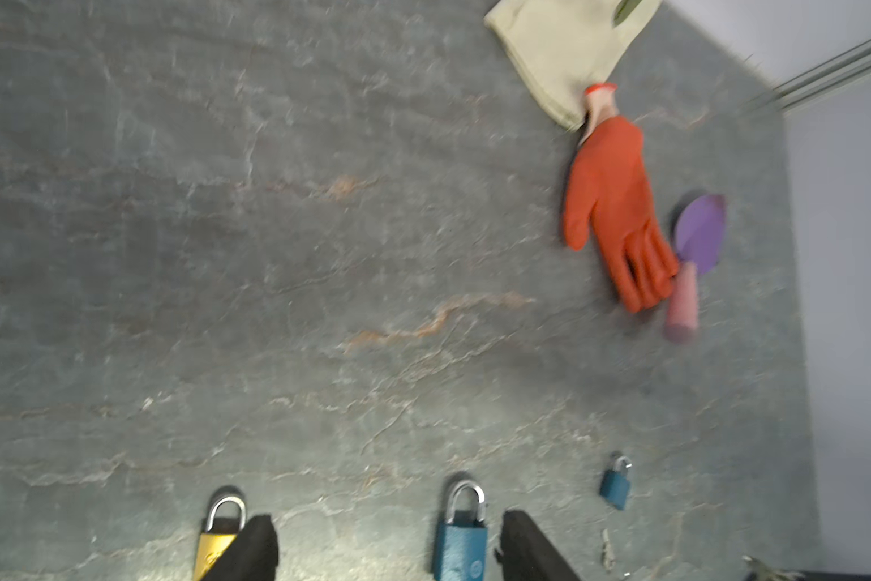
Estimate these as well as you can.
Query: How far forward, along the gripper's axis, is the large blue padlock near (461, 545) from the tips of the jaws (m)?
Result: Approx. 0.105 m
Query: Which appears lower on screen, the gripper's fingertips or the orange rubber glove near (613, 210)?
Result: The gripper's fingertips
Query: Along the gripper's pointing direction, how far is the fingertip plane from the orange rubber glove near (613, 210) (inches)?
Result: Approx. 11.9 in
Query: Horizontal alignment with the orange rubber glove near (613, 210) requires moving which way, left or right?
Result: Right
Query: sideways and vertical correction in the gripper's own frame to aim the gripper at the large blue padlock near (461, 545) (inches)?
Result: Right 2.2 in; down 6.1 in
